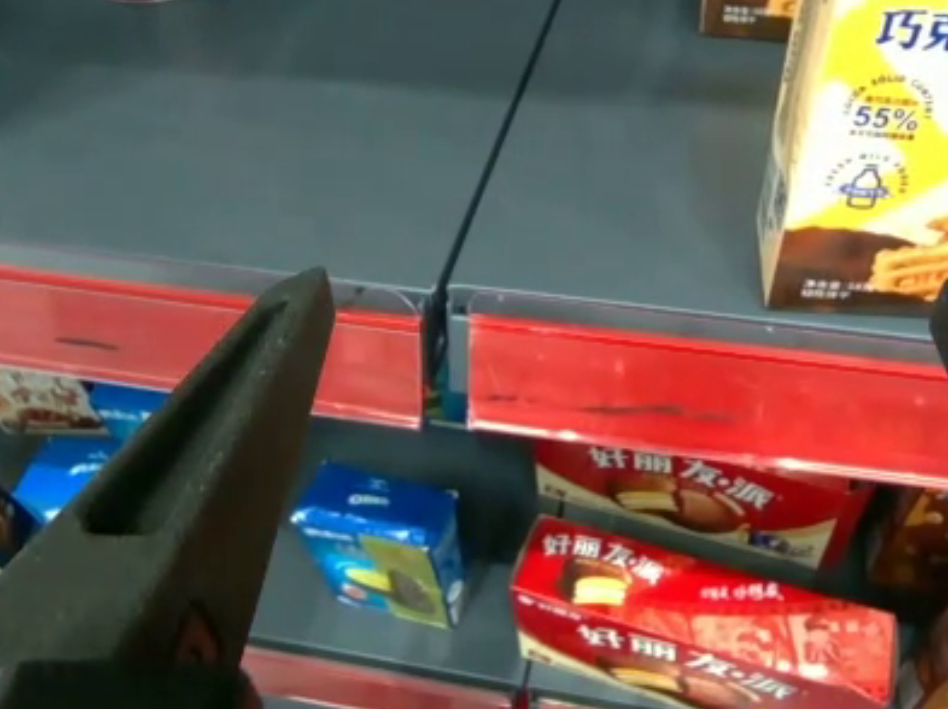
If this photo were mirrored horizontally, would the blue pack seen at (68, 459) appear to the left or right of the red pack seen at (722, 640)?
Right
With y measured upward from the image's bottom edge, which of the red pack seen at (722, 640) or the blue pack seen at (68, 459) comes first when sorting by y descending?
The blue pack
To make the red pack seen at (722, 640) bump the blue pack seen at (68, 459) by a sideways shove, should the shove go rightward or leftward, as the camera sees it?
Leftward
